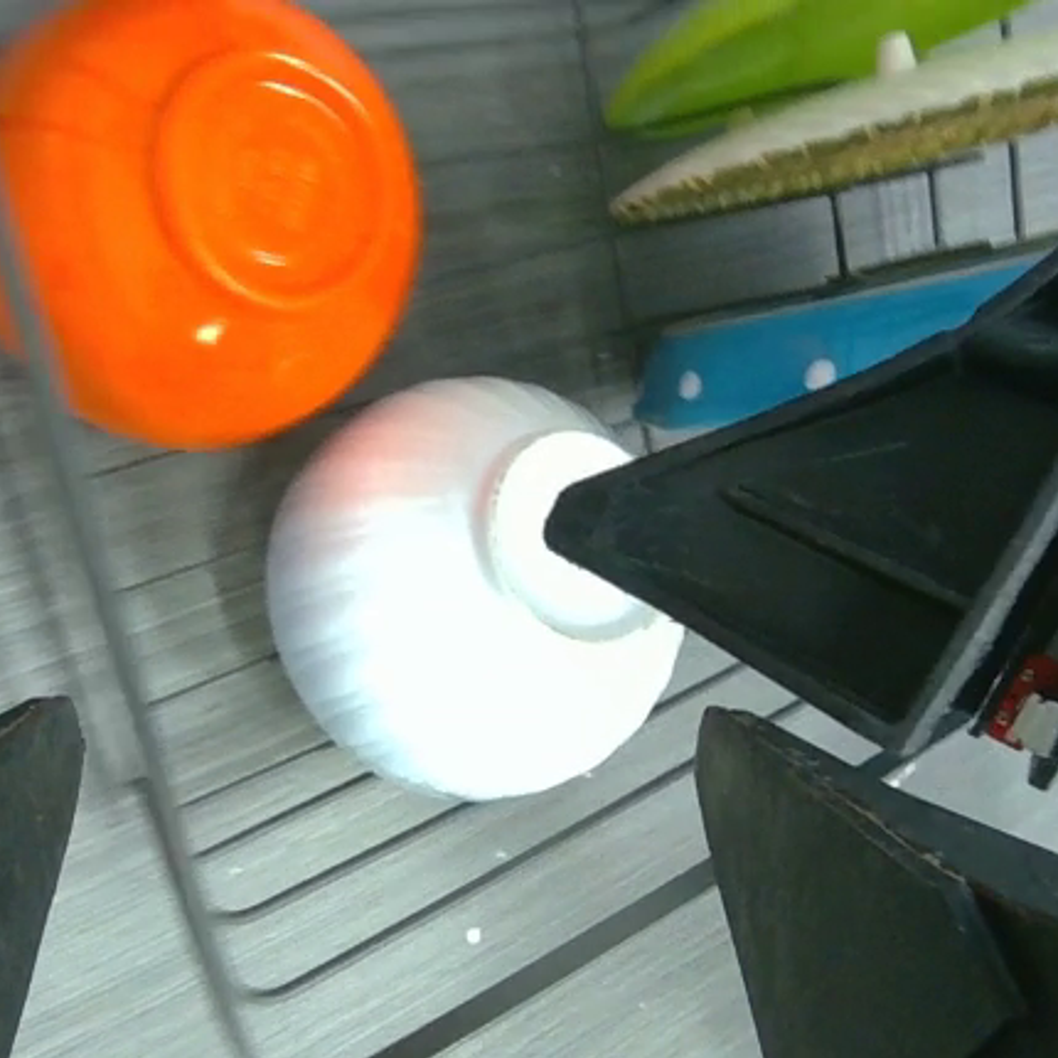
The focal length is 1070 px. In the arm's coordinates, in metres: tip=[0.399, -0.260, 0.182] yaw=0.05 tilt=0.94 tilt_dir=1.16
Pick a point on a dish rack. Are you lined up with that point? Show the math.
Dish rack: at (121, 640)
Going straight down, the gripper lands at: (82, 628)
Error right in the picture ≈ 0.011 m
Error up in the picture ≈ -0.005 m
Picture right, in the arm's axes = (cos(yaw), sin(yaw)) = (cos(0.05), sin(0.05)) = (0.999, 0.050)
Picture up, in the arm's axes = (-sin(yaw), cos(yaw)) = (-0.050, 0.999)
Move = error right × picture right + error up × picture up = 0.011 × (0.999, 0.050) + (-0.005) × (-0.050, 0.999) = (0.011, -0.004) m
Target = tip + move = (0.399, -0.260) + (0.011, -0.004) = (0.410, -0.264) m
Length of the move = √(0.011² + (-0.004)²) = 0.012 m
Lined up (within 0.02 m)? 0.012 < 0.02, so yes
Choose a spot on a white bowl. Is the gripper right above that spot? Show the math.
White bowl: at (444, 616)
Going straight down, the gripper lands at: (82, 628)
Error right in the picture ≈ 0.061 m
Error up in the picture ≈ 0.007 m
Picture right, in the arm's axes = (cos(yaw), sin(yaw)) = (cos(0.05), sin(0.05)) = (0.999, 0.050)
Picture up, in the arm's axes = (-sin(yaw), cos(yaw)) = (-0.050, 0.999)
Move = error right × picture right + error up × picture up = 0.061 × (0.999, 0.050) + 0.007 × (-0.050, 0.999) = (0.061, 0.010) m
Target = tip + move = (0.399, -0.260) + (0.061, 0.010) = (0.460, -0.250) m
Length of the move = √(0.061² + 0.010²) = 0.062 m
Lined up (within 0.02 m)? 0.062 ≥ 0.02, so no
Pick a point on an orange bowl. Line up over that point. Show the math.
Orange bowl: at (198, 212)
Going straight down, the gripper lands at: (82, 628)
Error right in the picture ≈ 0.004 m
Error up in the picture ≈ 0.091 m
Picture right, in the arm's axes = (cos(yaw), sin(yaw)) = (cos(0.05), sin(0.05)) = (0.999, 0.050)
Picture up, in the arm's axes = (-sin(yaw), cos(yaw)) = (-0.050, 0.999)
Move = error right × picture right + error up × picture up = 0.004 × (0.999, 0.050) + 0.091 × (-0.050, 0.999) = (-0.001, 0.091) m
Target = tip + move = (0.399, -0.260) + (-0.001, 0.091) = (0.398, -0.169) m
Length of the move = √((-0.001)² + 0.091²) = 0.091 m
Lined up before moving (within 0.02 m)? 0.091 ≥ 0.02, so no
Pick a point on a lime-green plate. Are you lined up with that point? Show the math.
Lime-green plate: at (791, 47)
Going straight down, the gripper lands at: (82, 628)
Error right in the picture ≈ 0.164 m
Error up in the picture ≈ 0.154 m
Picture right, in the arm's axes = (cos(yaw), sin(yaw)) = (cos(0.05), sin(0.05)) = (0.999, 0.050)
Picture up, in the arm's axes = (-sin(yaw), cos(yaw)) = (-0.050, 0.999)
Move = error right × picture right + error up × picture up = 0.164 × (0.999, 0.050) + 0.154 × (-0.050, 0.999) = (0.156, 0.162) m
Target = tip + move = (0.399, -0.260) + (0.156, 0.162) = (0.555, -0.098) m
Length of the move = √(0.156² + 0.162²) = 0.225 m
Lined up (within 0.02 m)? 0.225 ≥ 0.02, so no
